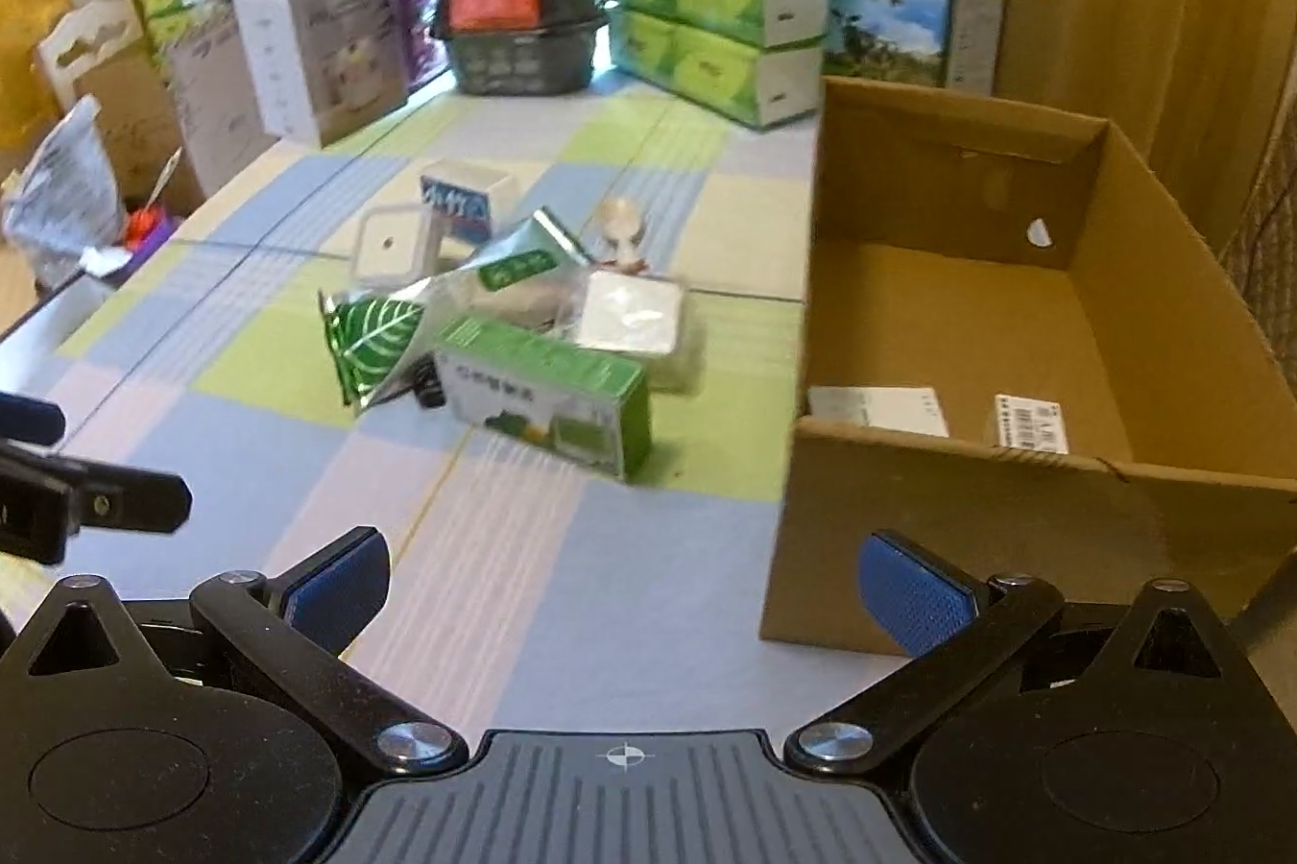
**Question:** For grasp planning purposes, which is wider in reality, the long green box near column 559, row 396 or the cardboard box near column 319, row 29?
**Answer:** cardboard box

**Question:** For a robot that picked up the cardboard box near column 319, row 29, which way would it carry it to reach the long green box near column 559, row 396, left or right in the frame?
**Answer:** right

**Question:** With the cardboard box near column 319, row 29 as the fixed target, is the long green box near column 559, row 396 moved down or up in the image?
**Answer:** up

**Question:** To reach where the long green box near column 559, row 396 sits, must the cardboard box near column 319, row 29 move closer to the camera or farther from the camera?
**Answer:** closer

